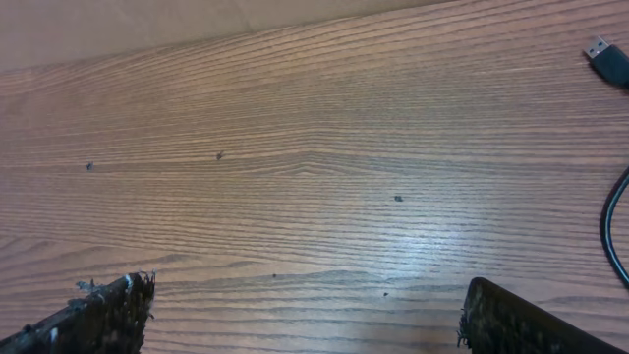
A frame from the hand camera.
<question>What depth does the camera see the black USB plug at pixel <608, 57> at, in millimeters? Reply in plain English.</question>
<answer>The black USB plug at pixel <608, 57> appears at a camera distance of 239 millimeters.</answer>
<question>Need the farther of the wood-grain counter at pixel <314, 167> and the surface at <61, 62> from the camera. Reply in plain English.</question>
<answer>Comparing the wood-grain counter at pixel <314, 167> with the surface at <61, 62>, the object at greater depth is the surface at <61, 62>.</answer>
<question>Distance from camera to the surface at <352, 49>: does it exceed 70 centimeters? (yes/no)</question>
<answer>no</answer>
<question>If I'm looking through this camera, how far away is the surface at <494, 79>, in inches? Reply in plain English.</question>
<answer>The camera is separated from the surface at <494, 79> by 10.5 inches.</answer>
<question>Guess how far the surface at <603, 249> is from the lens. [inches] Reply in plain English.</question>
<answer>In this image, the depth of the surface at <603, 249> is roughly 8.2 inches.</answer>
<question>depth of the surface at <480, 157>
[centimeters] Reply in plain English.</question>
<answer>From where the picture was taken, the surface at <480, 157> is about 25.0 centimeters away.</answer>
